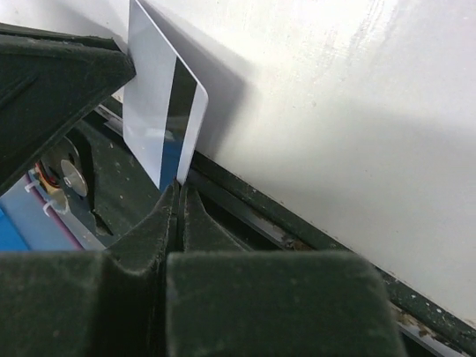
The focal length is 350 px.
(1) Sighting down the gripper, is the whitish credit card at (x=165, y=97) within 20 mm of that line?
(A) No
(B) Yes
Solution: A
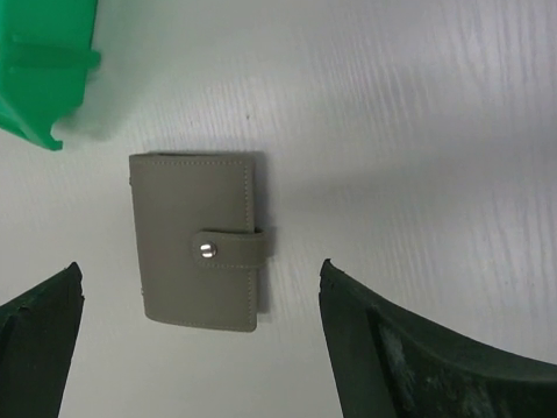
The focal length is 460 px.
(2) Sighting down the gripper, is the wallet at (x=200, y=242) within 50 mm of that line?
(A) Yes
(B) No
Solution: B
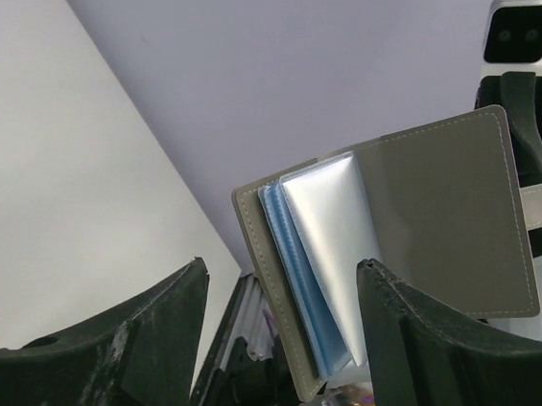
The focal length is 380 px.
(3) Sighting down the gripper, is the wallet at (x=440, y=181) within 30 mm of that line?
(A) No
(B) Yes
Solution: A
